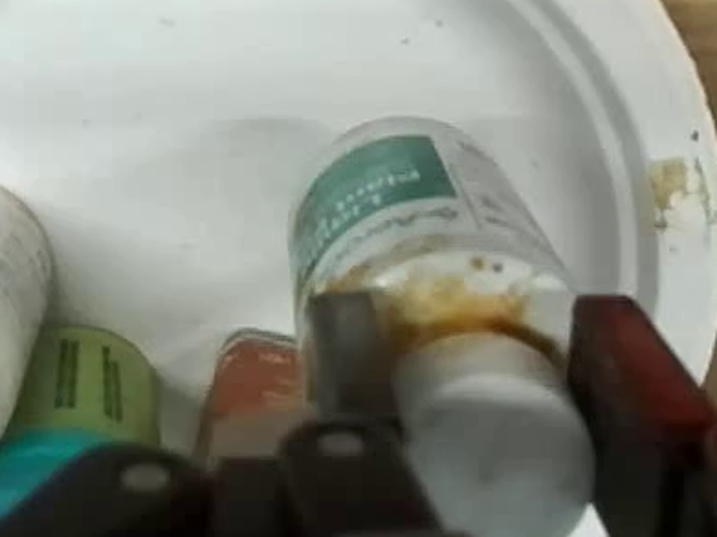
By how much does the camera's distance to the point at (x=92, y=219) exceed its distance to the point at (x=545, y=371)?
A: 0.127 m
B: 0.277 m
C: 0.601 m
A: 0.127 m
Let me check the distance from the point at (x=670, y=173) to the point at (x=92, y=219).
A: 0.123 m
B: 0.254 m
A: 0.123 m
Based on this photo, what's the distance between the point at (x=393, y=415) and the point at (x=292, y=57)?
A: 0.157 m
B: 0.106 m
A: 0.157 m
For this image, is the point at (x=670, y=173) less than 0.51 m away from the camera?
A: No
B: Yes
B: Yes
